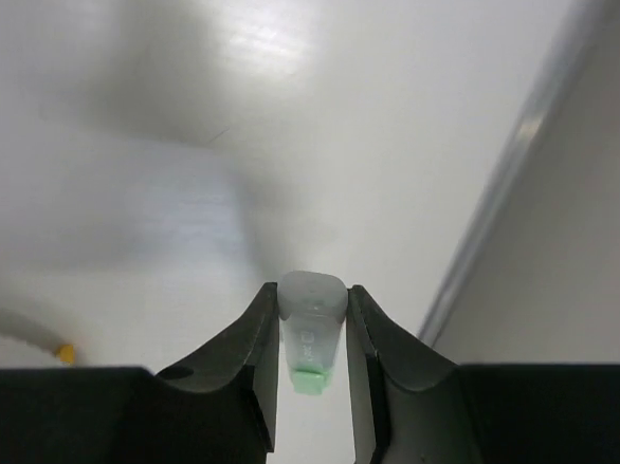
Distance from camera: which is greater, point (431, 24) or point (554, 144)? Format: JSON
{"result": "point (554, 144)"}

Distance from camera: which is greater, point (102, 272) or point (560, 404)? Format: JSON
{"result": "point (102, 272)"}

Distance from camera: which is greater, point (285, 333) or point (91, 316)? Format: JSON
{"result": "point (91, 316)"}

